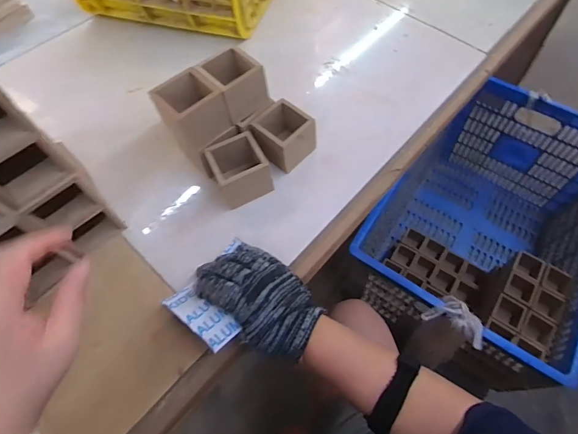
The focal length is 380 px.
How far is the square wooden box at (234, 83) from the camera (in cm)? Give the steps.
Edge pixels: (222, 52), (257, 112)
Real size ≈ 8.9 cm
Apparent size = √((257 − 222)² + (112 − 52)²) = 69 px
Distance = focal length × real size ÷ apparent size = 380 × 8.9 ÷ 69 = 49.0 cm
